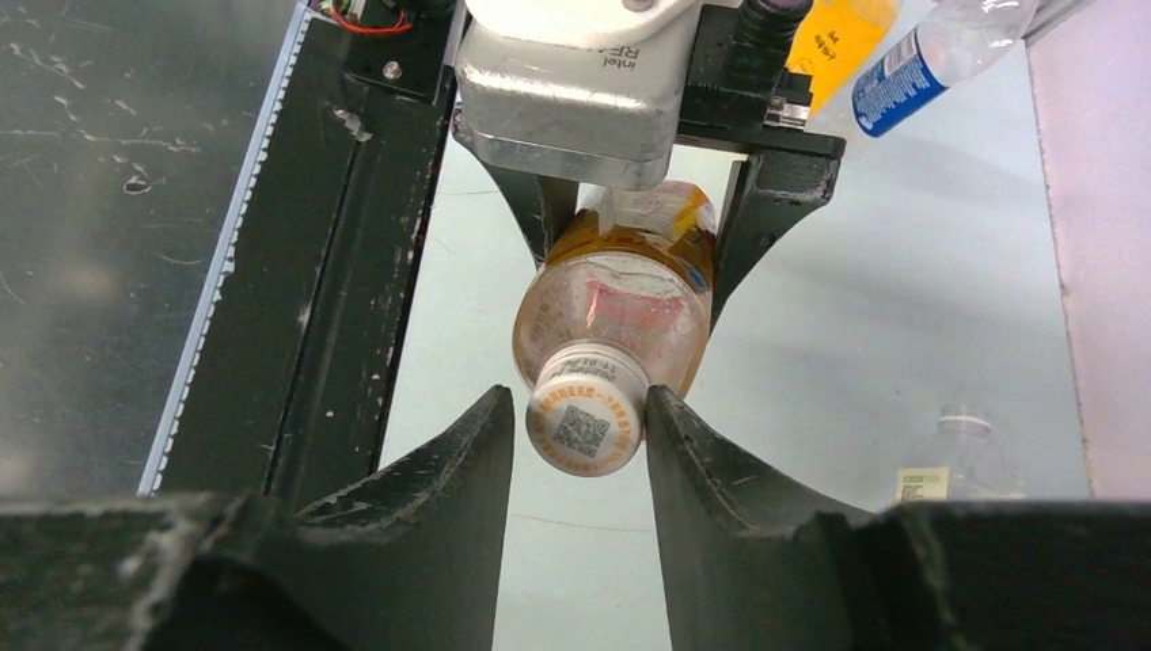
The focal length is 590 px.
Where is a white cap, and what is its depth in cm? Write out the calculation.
Position in the image: (585, 406)
Endpoints: (577, 475), (595, 345)
Apparent span = sqrt((595 - 577)^2 + (475 - 345)^2) = 131 px
Real span: about 3.2 cm
Distance from the camera = focal length * real span / apparent span = 590 * 3.2 / 131 = 14.4 cm
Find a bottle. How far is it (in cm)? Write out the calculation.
Position in the image: (612, 319)
Endpoints: (516, 320), (709, 334)
Apparent span = sqrt((709 - 516)^2 + (334 - 320)^2) = 194 px
Real span: about 6.0 cm
Distance from the camera = focal length * real span / apparent span = 590 * 6.0 / 194 = 18.2 cm
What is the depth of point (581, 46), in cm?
9.8
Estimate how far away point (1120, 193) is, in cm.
65.0
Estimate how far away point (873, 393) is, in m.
0.544
